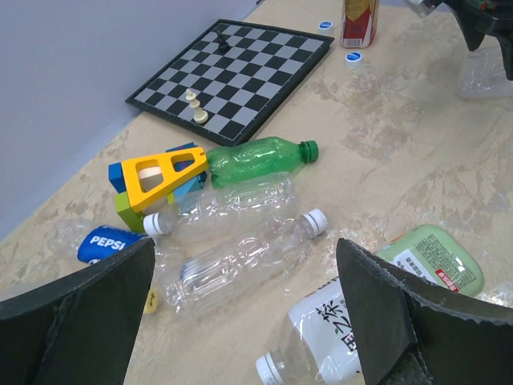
which direction in depth does the white cap @ (266, 368) travel to get to the green bottle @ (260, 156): farther from the camera or closer to it? farther
Tell me: which way should the gripper move sideways to avoid the white cap @ (266, 368), left or right? left
Regarding the picture, is the white cap @ (266, 368) down or up from the green bottle? down
